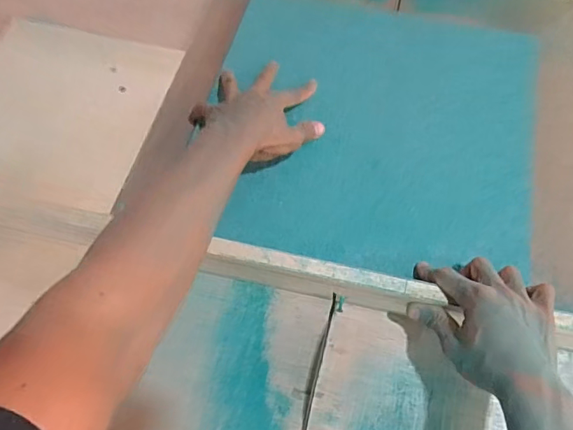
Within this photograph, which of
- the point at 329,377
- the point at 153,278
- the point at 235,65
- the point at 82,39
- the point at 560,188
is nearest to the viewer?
the point at 153,278

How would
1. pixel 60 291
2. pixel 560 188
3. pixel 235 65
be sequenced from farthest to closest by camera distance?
pixel 235 65 → pixel 560 188 → pixel 60 291

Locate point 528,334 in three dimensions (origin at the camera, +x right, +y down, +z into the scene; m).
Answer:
(0.200, 0.098, 0.380)

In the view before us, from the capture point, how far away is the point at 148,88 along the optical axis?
0.641 metres

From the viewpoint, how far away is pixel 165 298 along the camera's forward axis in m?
0.312

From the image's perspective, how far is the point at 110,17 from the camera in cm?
70.8

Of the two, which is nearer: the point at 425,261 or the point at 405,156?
the point at 425,261

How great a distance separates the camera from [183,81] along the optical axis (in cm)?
63.7

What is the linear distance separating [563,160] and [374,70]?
25.7 centimetres

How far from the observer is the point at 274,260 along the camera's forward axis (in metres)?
0.465

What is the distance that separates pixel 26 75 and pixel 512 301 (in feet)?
2.014

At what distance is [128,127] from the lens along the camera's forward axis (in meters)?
0.612

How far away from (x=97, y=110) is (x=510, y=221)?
50.3 centimetres

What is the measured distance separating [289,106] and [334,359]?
29.0 centimetres

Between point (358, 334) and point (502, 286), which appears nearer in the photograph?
point (502, 286)

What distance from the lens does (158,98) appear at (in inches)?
24.96

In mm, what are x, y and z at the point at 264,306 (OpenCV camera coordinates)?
(-21, 96, 510)

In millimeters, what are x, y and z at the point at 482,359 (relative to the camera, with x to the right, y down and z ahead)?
(159, 117, 376)

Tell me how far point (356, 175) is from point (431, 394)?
24.8 centimetres

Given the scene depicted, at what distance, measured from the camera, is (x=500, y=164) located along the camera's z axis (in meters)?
0.546

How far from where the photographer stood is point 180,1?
71.8 centimetres

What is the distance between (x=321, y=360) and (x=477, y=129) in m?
0.328

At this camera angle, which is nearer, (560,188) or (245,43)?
(560,188)
